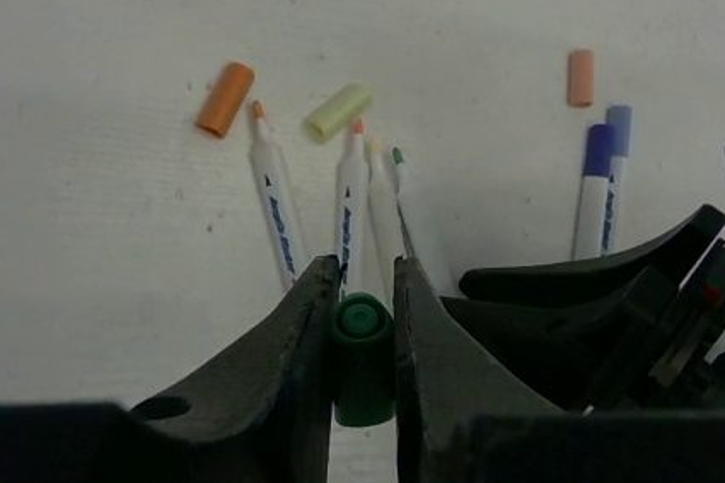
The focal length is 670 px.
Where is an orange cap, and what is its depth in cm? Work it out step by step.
Pixel: (222, 104)
Opposite edges: (208, 132), (242, 65)
Size in the image = √((242 − 208)² + (132 − 65)²) = 75 px
Real size ≈ 3.1 cm
Depth = focal length × real size / size in the image = 670 × 3.1 / 75 = 27.7 cm
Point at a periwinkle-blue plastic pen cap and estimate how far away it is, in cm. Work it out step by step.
Pixel: (601, 135)
Opposite edges: (597, 176), (601, 125)
Size in the image = √((601 − 597)² + (176 − 125)²) = 51 px
Real size ≈ 2.9 cm
Depth = focal length × real size / size in the image = 670 × 2.9 / 51 = 38.1 cm
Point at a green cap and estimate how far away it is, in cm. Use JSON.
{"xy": [362, 330], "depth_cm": 11.8}
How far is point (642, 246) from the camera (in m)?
0.259
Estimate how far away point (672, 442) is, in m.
0.033
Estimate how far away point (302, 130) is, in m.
0.293
